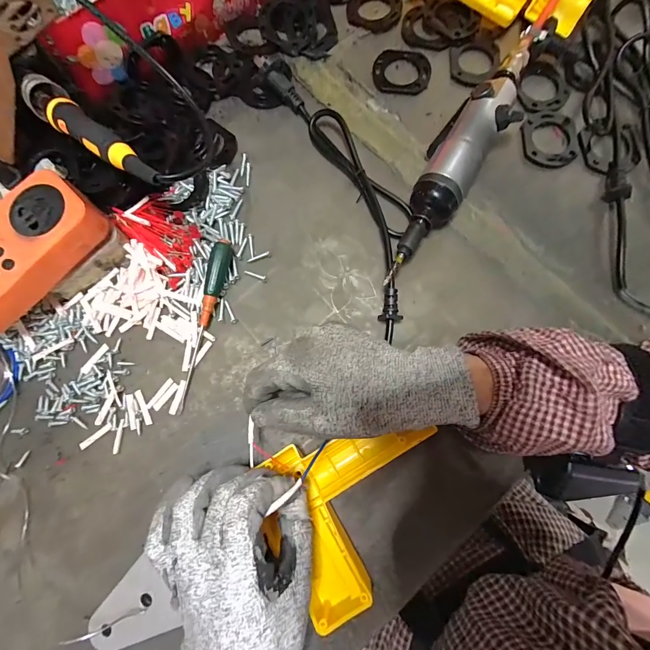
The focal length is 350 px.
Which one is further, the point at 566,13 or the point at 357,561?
the point at 566,13

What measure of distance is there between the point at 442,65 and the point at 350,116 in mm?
113

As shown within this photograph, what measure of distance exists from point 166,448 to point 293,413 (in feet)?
0.428

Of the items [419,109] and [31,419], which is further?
[419,109]

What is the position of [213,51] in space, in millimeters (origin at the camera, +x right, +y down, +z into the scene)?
(-115, -281, 358)

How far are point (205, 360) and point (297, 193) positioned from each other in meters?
0.177

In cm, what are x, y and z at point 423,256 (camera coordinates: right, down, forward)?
(8.8, -6.2, 31.2)

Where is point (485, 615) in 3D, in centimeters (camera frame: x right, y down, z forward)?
(11.9, 21.6, 25.9)

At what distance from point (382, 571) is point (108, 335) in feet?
0.962

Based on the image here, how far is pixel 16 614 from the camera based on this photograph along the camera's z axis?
0.854ft

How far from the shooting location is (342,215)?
32.4cm

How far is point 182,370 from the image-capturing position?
0.972ft

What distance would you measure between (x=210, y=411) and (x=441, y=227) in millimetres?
260

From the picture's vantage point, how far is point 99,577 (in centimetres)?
26.9

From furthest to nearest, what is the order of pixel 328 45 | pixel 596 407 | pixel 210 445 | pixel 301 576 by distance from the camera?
pixel 328 45 > pixel 210 445 > pixel 301 576 > pixel 596 407

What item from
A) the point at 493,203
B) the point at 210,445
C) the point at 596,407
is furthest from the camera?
the point at 493,203

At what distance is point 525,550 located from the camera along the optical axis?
14.79 inches

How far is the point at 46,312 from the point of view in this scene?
30.3cm

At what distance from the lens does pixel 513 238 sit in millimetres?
314

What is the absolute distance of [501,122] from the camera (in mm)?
300

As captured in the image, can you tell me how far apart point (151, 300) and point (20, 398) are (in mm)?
137

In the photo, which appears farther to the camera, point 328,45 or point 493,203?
point 328,45

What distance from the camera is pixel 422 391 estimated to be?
0.693 ft
